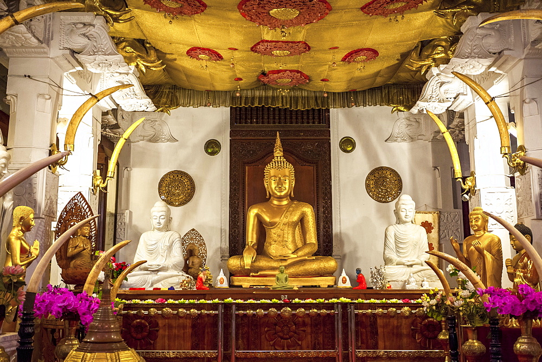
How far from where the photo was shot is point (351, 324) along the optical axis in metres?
5.07

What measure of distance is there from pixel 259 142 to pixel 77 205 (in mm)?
4226

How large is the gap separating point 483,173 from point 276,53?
2729mm

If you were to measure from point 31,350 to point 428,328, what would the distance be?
3.65 meters

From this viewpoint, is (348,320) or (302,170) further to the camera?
(302,170)

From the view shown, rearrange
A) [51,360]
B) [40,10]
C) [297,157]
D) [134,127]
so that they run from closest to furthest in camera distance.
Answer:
[40,10], [51,360], [134,127], [297,157]

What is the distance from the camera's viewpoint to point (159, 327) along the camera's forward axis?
5086 millimetres

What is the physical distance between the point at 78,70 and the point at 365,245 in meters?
4.92

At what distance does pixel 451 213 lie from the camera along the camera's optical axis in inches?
328

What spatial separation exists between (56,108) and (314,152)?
439 centimetres

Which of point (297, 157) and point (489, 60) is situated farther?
point (297, 157)

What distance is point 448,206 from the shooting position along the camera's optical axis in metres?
8.35

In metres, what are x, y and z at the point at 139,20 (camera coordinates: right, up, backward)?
(-1.36, 1.66, -5.66)

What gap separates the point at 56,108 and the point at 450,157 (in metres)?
5.82

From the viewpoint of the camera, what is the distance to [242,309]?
202 inches

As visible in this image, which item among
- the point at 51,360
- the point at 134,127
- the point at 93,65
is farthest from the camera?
the point at 134,127

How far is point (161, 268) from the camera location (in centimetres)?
704

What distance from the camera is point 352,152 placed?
342 inches

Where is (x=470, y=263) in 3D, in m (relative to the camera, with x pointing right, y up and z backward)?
(1.95, -0.81, -5.37)

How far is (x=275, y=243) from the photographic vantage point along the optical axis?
789 centimetres

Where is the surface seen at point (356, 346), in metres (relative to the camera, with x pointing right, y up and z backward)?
(0.80, -1.53, -5.07)

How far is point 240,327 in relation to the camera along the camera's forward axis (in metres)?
5.13
